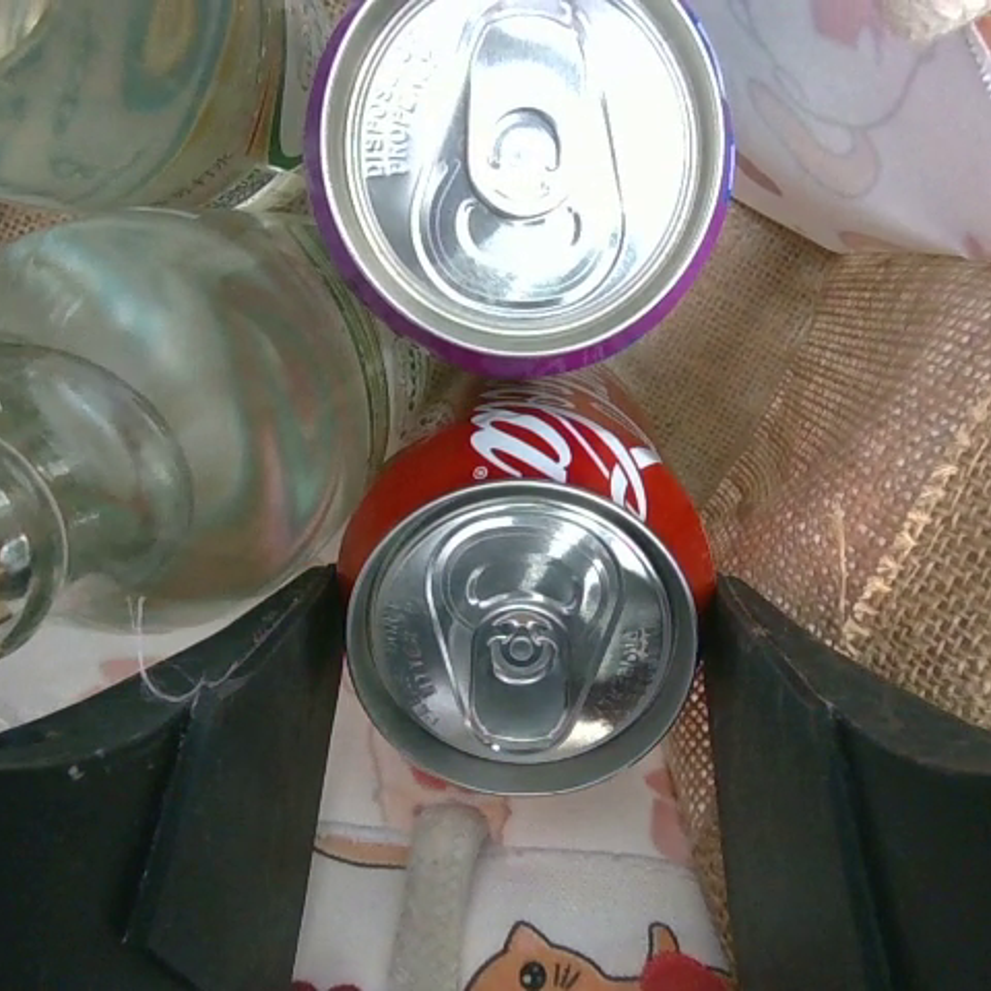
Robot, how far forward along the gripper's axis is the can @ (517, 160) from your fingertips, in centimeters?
About 2 cm.
